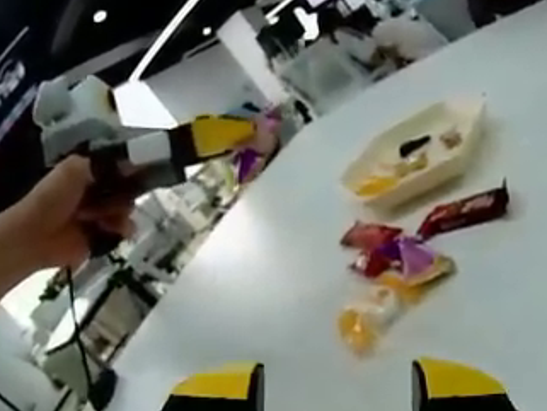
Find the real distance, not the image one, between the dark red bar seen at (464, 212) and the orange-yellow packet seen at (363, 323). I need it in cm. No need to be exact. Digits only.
13
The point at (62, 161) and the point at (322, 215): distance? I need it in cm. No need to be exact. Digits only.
37
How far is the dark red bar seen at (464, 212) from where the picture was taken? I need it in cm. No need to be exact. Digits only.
28
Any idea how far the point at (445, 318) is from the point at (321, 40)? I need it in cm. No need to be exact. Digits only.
197
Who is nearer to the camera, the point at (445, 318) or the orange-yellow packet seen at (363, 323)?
point at (445, 318)
